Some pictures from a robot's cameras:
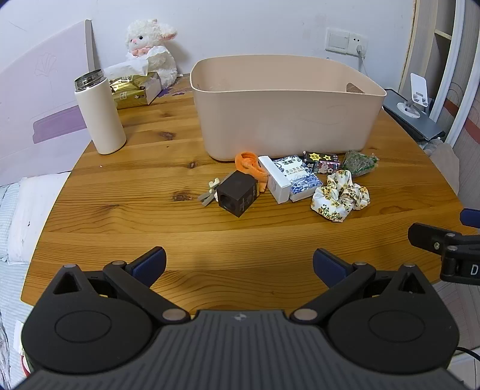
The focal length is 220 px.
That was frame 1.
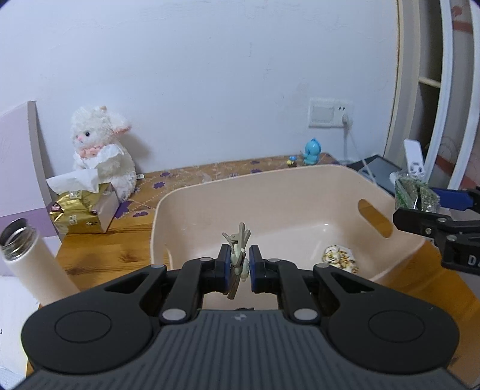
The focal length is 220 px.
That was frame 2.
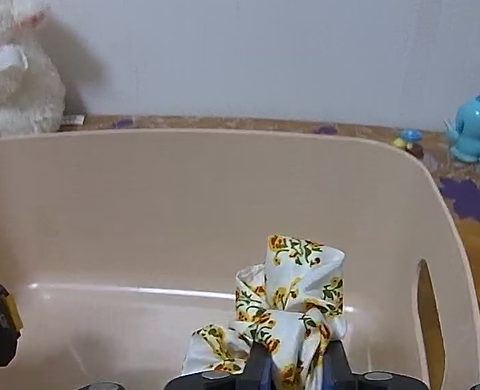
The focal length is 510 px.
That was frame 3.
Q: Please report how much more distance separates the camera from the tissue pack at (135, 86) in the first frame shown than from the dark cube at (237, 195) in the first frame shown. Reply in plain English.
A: The depth of the tissue pack at (135, 86) in the first frame shown exceeds that of the dark cube at (237, 195) in the first frame shown by 0.227 m.
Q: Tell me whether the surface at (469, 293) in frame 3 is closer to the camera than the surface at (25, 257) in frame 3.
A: yes
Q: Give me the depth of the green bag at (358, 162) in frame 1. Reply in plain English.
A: The image puts the green bag at (358, 162) in frame 1 at a depth of 0.294 m.
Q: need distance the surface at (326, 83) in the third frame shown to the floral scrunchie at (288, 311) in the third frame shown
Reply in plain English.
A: Straight-line distance, the surface at (326, 83) in the third frame shown to the floral scrunchie at (288, 311) in the third frame shown: 0.477 m.
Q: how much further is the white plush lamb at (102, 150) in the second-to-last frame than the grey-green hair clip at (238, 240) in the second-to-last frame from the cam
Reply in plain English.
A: The camera's distance to the white plush lamb at (102, 150) in the second-to-last frame is greater than its distance to the grey-green hair clip at (238, 240) in the second-to-last frame by 0.269 m.
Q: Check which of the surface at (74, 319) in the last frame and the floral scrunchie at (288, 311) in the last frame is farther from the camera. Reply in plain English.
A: Looking at the surface at (74, 319) in the last frame and the floral scrunchie at (288, 311) in the last frame, the one further back is the surface at (74, 319) in the last frame.
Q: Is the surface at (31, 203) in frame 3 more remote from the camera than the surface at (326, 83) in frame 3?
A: no
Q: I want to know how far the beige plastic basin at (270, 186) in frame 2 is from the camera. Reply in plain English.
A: The camera's distance to the beige plastic basin at (270, 186) in frame 2 comes out to 0.330 m.
